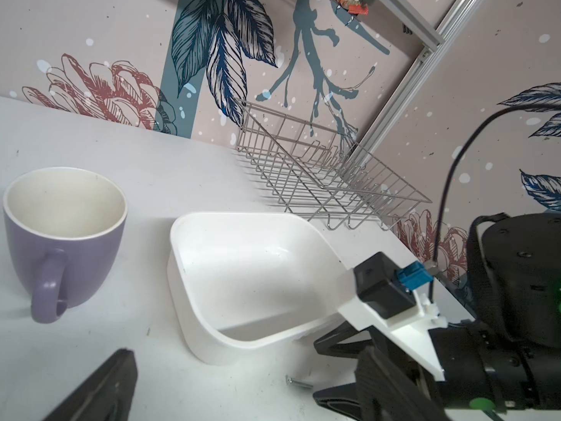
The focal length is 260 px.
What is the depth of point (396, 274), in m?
0.182
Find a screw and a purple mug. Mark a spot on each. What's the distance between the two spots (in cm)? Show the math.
Screw: pixel (288, 380), depth ~ 28.4 cm
Purple mug: pixel (65, 207), depth ~ 24.4 cm
Offset in the image plane ~ 28.0 cm
Depth offset = 28.4 - 24.4 = 4.0 cm
Total distance = sqrt(offset in the image plane**2 + depth offset**2) = sqrt(28.0**2 + 4.0**2) = 28.3 cm
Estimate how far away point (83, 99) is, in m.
0.487
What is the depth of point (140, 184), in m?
0.417
